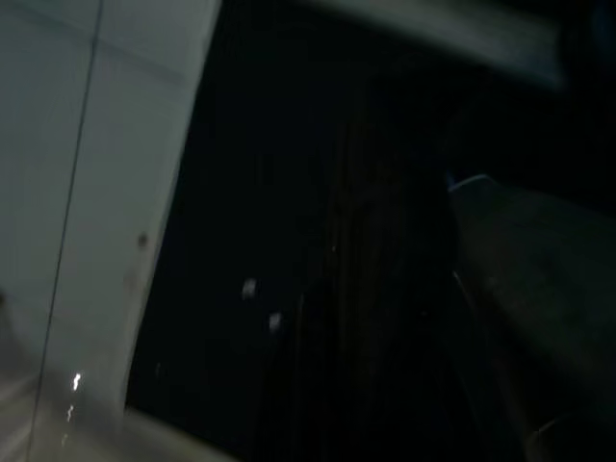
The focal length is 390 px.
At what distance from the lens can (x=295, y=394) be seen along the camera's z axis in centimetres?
7.2

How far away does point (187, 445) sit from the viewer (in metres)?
0.923
